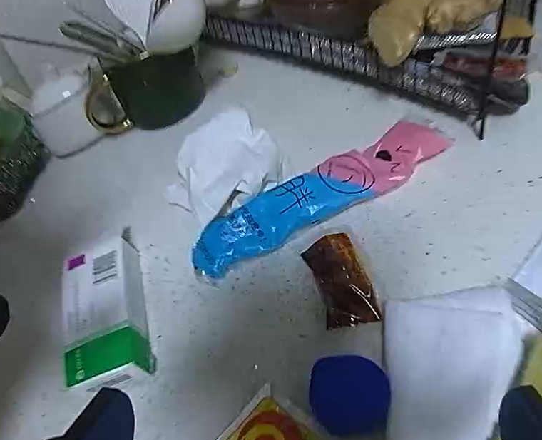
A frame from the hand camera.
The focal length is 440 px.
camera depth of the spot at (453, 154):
0.326 m
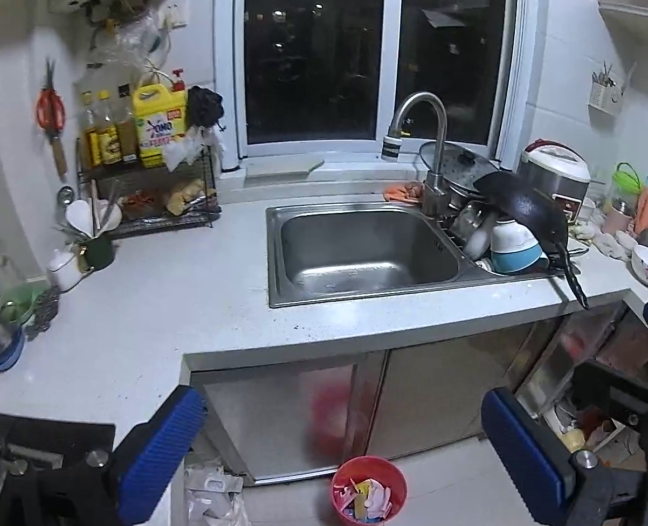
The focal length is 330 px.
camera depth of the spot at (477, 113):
1.014 m
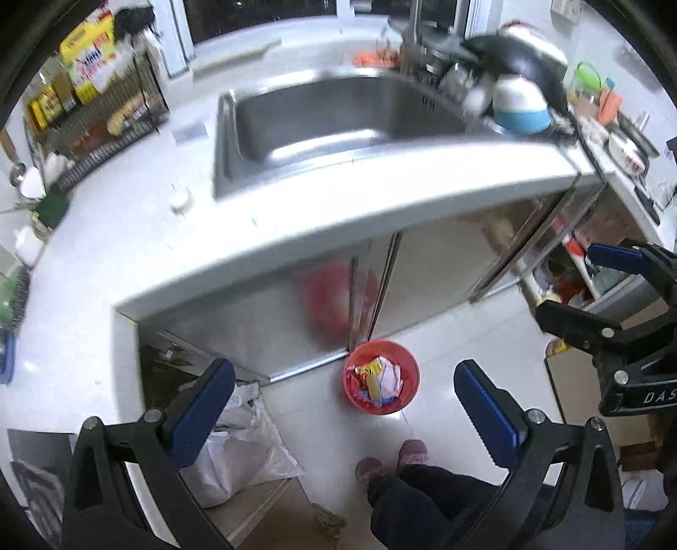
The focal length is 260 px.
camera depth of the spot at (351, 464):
0.732 m
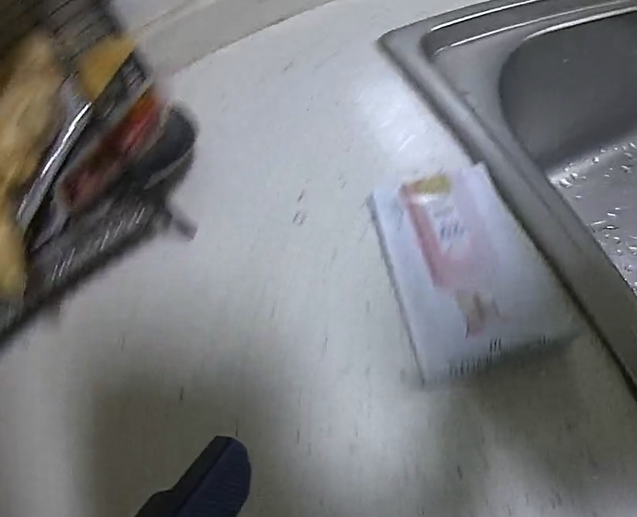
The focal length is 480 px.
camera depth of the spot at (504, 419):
0.167 m
